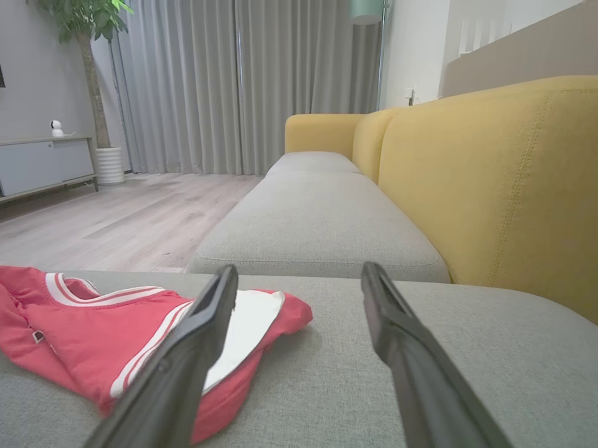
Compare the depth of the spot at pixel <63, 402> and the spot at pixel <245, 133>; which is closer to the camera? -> The spot at pixel <63, 402>.
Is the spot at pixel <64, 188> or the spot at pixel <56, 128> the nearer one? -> The spot at pixel <56, 128>.
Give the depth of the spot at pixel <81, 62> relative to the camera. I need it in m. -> 3.01 meters.
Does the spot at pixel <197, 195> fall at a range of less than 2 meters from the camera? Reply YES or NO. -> NO.
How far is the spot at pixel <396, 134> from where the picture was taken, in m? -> 1.26 meters.
